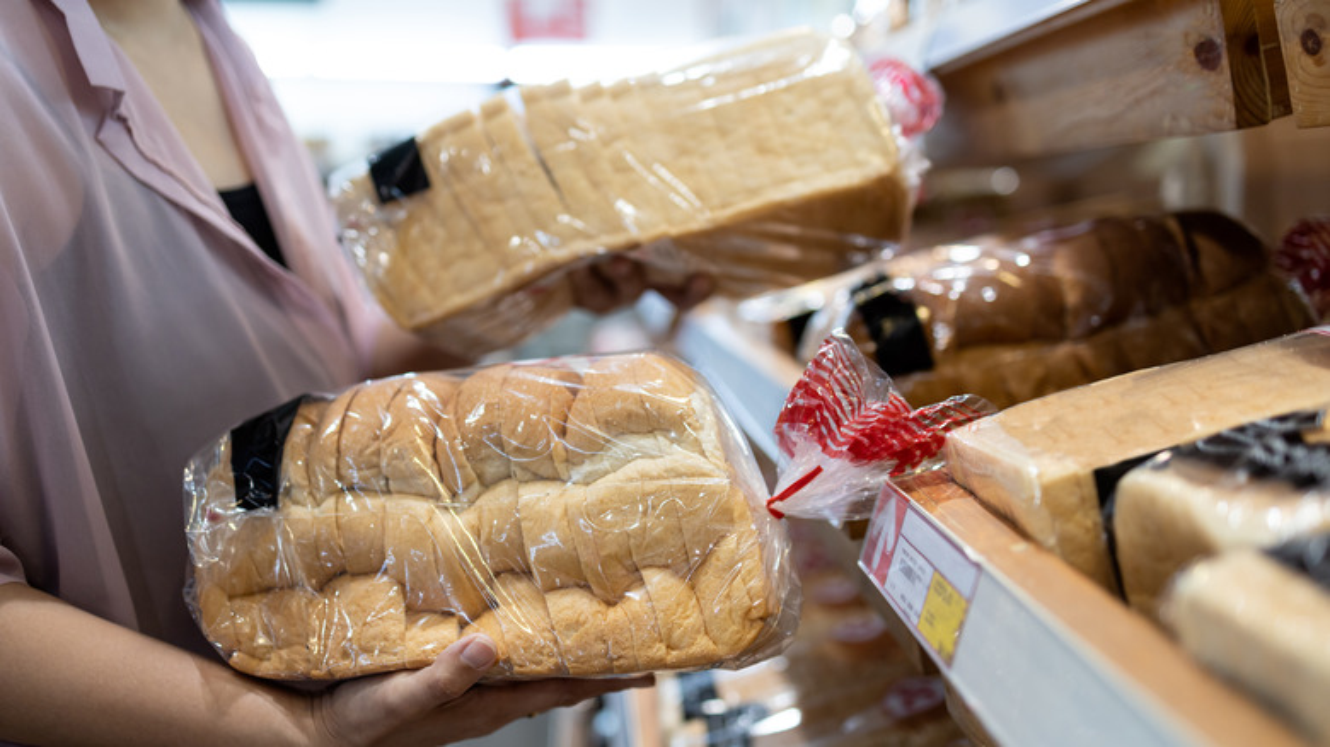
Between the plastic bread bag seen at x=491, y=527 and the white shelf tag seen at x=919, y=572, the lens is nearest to the white shelf tag.
